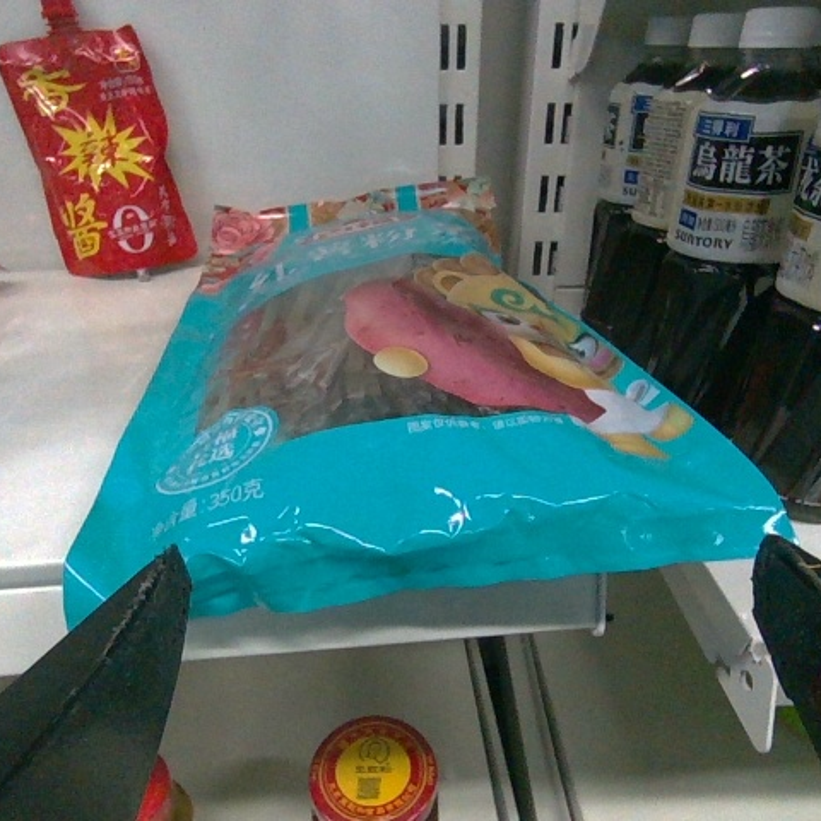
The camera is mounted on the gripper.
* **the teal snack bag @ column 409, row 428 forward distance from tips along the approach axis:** 11.0 centimetres.
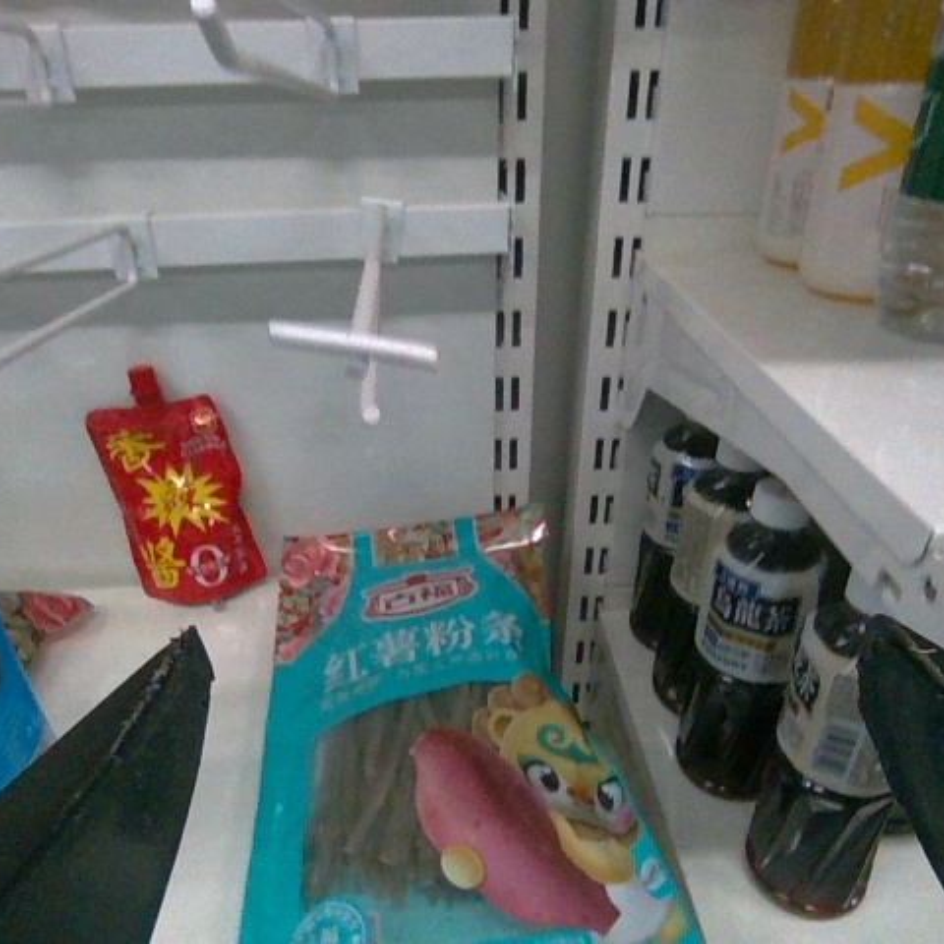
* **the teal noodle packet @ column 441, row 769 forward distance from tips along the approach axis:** 19.4 centimetres.
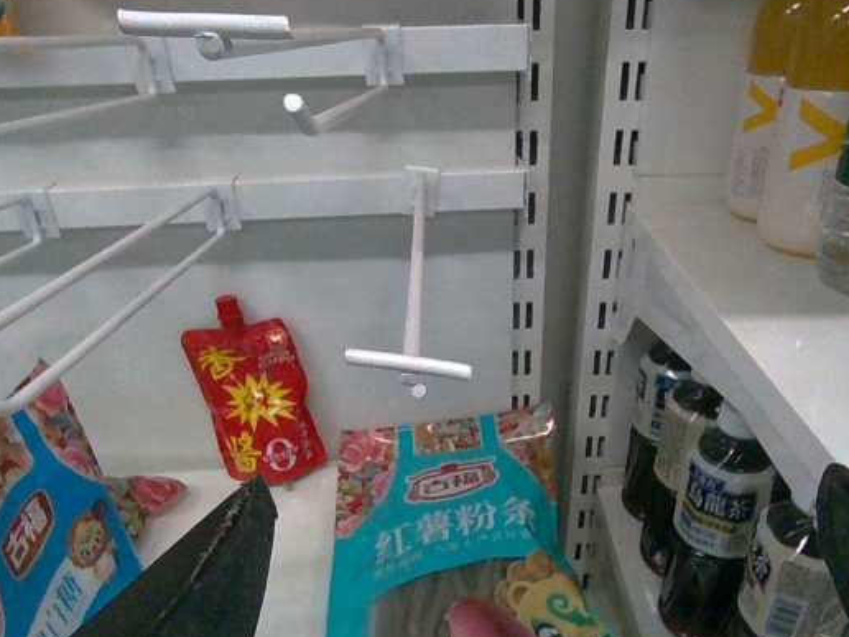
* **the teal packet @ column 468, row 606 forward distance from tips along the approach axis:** 21.5 centimetres.
